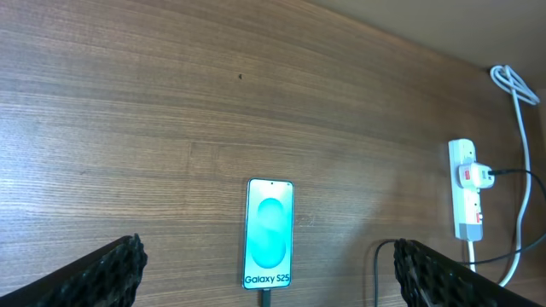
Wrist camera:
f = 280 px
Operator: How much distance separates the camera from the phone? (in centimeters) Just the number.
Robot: 38.8
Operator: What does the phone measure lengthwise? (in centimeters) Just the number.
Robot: 14.2
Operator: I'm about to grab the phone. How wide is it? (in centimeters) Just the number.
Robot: 6.8
